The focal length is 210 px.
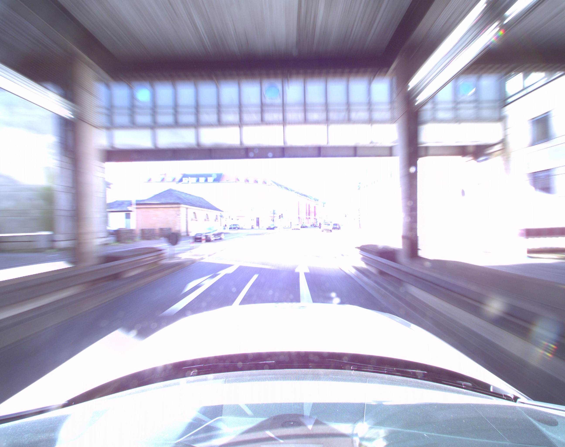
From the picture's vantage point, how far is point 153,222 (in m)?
23.3

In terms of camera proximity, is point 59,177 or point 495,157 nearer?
point 59,177

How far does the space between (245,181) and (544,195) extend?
224ft

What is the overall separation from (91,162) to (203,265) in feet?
14.6

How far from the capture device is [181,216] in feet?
77.5

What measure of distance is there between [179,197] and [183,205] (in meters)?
2.67

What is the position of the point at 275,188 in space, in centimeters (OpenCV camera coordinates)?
(-403, -1190, 7568)

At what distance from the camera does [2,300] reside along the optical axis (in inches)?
124

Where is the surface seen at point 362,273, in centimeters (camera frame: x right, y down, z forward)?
(207, 138, 579)

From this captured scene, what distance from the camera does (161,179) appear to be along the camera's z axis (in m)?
69.8

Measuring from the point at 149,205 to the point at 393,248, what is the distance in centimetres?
2509

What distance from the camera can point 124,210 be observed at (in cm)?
3367

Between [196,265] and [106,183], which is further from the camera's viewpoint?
[106,183]

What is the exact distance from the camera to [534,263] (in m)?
6.10

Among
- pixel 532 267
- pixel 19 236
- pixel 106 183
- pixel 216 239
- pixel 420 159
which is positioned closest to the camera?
pixel 420 159

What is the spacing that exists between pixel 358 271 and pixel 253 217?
67.1m

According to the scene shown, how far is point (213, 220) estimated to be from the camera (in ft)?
111

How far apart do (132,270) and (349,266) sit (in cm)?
647

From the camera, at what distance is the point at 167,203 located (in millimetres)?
23145

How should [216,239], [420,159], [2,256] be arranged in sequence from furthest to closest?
[216,239], [2,256], [420,159]

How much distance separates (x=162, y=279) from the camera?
6161 millimetres

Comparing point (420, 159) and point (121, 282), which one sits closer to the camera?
point (420, 159)

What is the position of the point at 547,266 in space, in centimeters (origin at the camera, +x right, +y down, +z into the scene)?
(709, 117, 575)
